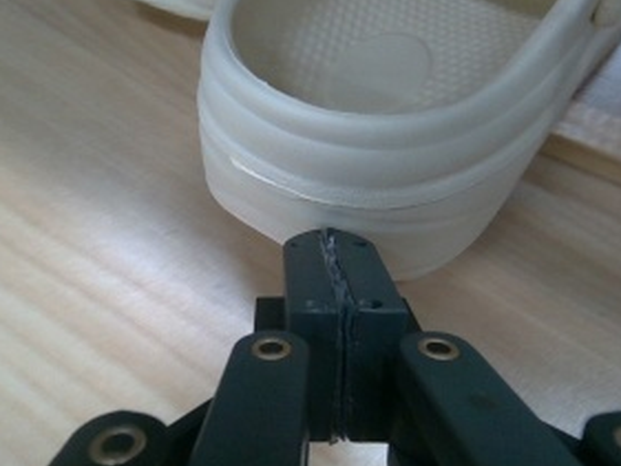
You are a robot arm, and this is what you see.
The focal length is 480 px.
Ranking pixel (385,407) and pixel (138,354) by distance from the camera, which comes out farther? pixel (138,354)
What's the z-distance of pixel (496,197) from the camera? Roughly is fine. 135 mm
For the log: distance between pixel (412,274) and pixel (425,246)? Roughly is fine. 16 mm
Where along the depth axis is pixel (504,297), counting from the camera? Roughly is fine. 146 mm
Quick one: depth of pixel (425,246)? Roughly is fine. 127 mm
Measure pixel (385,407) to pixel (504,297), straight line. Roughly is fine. 80 mm
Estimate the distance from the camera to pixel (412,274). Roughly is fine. 140 mm
